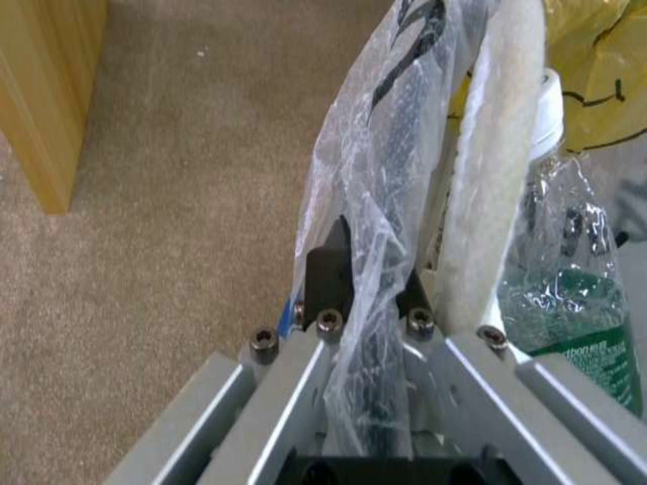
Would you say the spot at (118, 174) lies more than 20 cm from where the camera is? Yes.
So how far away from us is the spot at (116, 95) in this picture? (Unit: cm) 52.8 cm.
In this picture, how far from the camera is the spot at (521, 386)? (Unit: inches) 3.1 in.
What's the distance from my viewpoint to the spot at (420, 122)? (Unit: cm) 11.8 cm.
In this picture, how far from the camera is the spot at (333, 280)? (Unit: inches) 4.7 in.
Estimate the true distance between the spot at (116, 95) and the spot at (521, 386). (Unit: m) 0.626 m.
